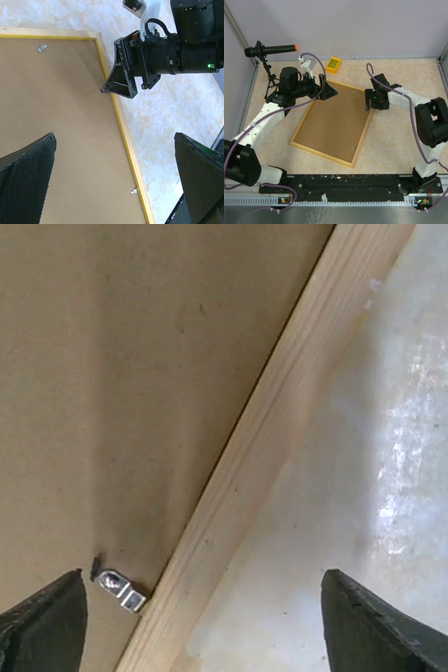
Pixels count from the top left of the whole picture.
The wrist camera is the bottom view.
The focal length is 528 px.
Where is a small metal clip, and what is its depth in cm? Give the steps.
Pixel: (118, 588)
Opposite edges: (92, 563), (142, 607)
Size in pixels = sqrt((142 - 92)^2 + (607 - 563)^2) = 67 px
Real size ≈ 2.3 cm
Depth = focal length * real size / size in pixels = 528 * 2.3 / 67 = 18.1 cm
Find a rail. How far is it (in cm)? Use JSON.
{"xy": [273, 419], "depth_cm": 14.7}
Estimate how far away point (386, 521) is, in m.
0.16
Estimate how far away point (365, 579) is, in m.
0.17
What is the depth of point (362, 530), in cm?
15.9
